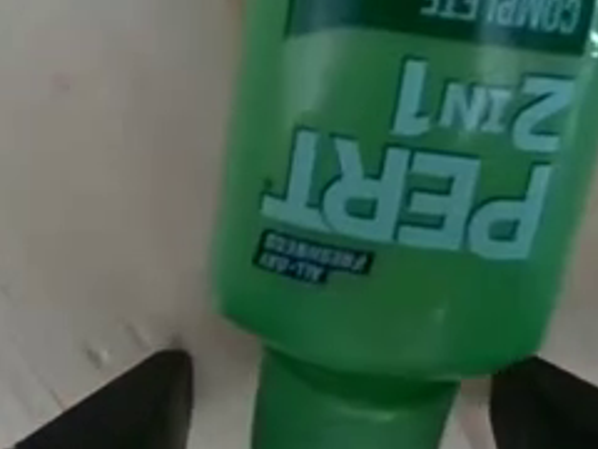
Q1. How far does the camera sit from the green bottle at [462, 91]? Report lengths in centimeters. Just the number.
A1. 7.0

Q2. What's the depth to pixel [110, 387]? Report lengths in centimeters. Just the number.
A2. 8.8

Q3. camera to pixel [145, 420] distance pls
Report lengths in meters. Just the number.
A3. 0.082

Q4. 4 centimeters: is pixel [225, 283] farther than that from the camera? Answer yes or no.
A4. Yes.

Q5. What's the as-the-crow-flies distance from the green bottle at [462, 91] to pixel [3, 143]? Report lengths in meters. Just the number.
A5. 0.051

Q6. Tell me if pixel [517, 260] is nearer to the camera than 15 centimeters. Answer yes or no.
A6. Yes.

